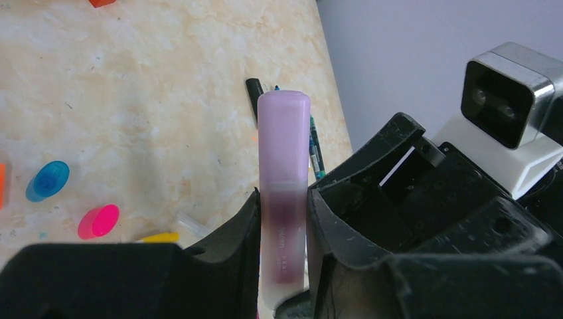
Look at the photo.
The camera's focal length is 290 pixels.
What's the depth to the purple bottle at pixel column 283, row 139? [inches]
5.1 inches.

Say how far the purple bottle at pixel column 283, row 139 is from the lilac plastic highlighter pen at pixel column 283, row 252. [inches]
2.3 inches.

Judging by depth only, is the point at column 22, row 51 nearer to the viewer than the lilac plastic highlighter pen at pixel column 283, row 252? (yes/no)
No.

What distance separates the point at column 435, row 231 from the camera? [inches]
6.3 inches.

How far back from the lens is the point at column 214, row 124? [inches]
14.0 inches.

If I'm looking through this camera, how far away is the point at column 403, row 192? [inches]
7.3 inches.

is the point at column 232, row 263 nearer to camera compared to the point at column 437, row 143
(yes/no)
Yes.

